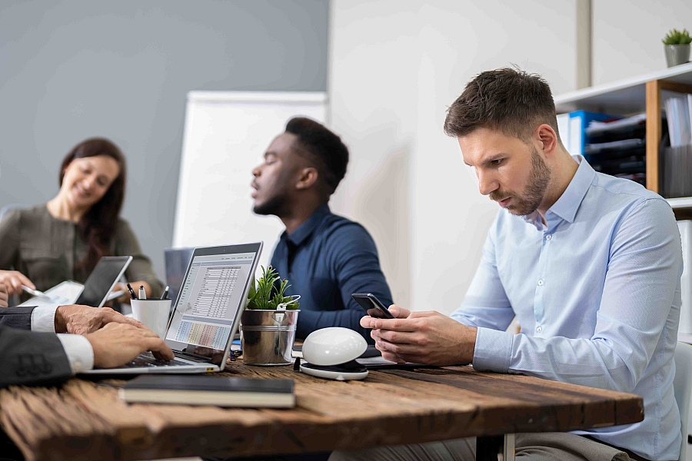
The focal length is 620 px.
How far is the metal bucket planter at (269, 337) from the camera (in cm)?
119.7
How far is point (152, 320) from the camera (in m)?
1.53
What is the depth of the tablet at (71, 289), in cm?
195.4
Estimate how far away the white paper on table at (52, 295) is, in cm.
225.4
